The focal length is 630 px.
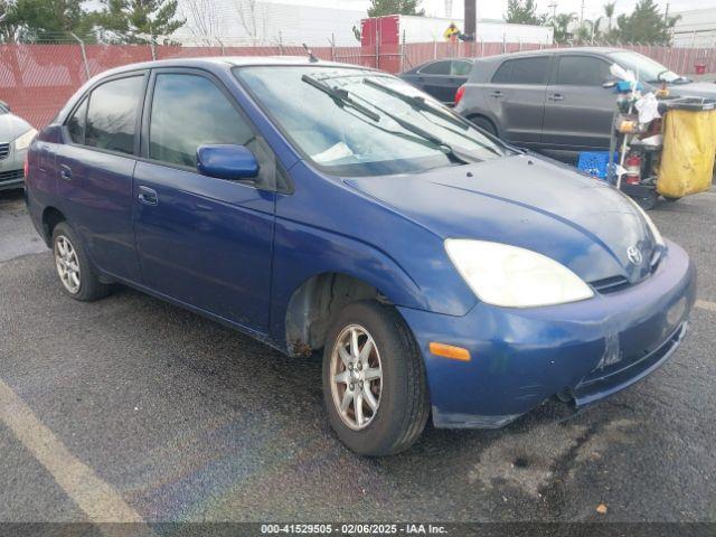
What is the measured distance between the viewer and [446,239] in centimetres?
237

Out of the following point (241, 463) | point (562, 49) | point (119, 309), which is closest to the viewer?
point (241, 463)

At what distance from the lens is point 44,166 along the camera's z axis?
4.43 metres

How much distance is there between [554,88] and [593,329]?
22.8 feet

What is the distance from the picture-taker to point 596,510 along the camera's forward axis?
2.30 m

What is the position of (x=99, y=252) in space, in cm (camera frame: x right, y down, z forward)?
(-167, -10, 408)

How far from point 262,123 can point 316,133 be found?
254 mm

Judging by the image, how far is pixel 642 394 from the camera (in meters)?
3.08

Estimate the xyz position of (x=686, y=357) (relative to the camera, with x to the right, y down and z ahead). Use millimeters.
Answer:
(1777, 481, 3428)

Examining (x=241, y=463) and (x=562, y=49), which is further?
(x=562, y=49)

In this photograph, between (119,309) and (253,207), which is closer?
(253,207)

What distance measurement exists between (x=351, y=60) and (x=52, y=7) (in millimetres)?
11428

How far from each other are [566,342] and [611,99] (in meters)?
6.56

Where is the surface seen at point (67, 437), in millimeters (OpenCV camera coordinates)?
(-1320, 771, 2879)

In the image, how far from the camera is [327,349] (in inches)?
110

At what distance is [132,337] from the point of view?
3941mm

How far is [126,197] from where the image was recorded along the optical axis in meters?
3.62

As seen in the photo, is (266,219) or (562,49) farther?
(562,49)

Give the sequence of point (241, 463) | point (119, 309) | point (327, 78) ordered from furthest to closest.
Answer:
point (119, 309)
point (327, 78)
point (241, 463)

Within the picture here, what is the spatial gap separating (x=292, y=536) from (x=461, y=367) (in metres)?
0.85

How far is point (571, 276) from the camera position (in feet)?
7.82

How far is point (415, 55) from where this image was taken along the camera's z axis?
22.8 meters

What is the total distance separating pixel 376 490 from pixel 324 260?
93 centimetres
